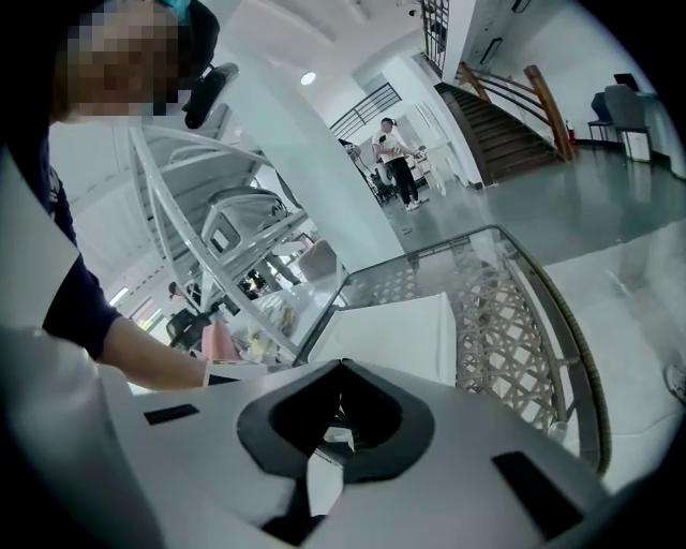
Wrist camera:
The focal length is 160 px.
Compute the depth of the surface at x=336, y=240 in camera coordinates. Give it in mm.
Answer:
701 mm.
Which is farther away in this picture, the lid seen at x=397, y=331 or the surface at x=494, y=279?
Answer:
The surface at x=494, y=279.
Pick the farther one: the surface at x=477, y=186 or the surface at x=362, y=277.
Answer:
The surface at x=477, y=186.
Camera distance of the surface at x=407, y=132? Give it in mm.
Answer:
3376 mm.
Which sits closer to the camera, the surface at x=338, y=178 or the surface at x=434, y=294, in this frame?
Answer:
The surface at x=434, y=294.
